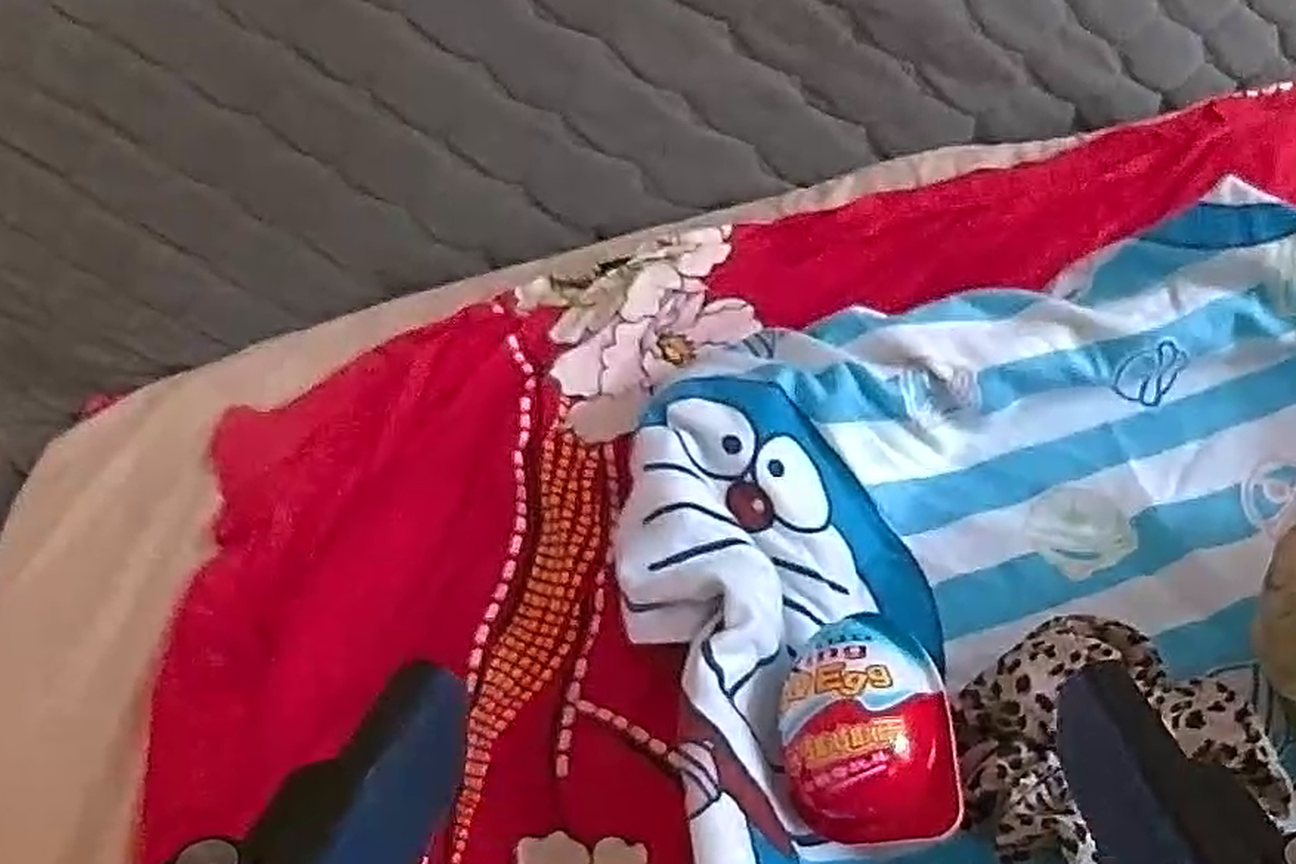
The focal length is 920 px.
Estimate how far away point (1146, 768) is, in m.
0.09
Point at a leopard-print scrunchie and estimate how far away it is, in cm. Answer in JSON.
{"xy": [1027, 699], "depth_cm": 24.0}
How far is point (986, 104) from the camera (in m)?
0.50
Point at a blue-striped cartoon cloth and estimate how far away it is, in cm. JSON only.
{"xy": [1080, 449], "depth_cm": 32.1}
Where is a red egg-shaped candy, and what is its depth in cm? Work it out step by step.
Location: (872, 737)
Edges: (780, 748), (954, 733)
Size in pixels = √((954 − 780)² + (748 − 733)²) = 175 px
Actual size ≈ 4.7 cm
Depth = focal length × actual size ÷ size in pixels = 920 × 4.7 ÷ 175 = 24.7 cm
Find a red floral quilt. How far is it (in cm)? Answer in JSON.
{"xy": [340, 597], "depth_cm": 32.6}
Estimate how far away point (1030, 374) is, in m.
0.32
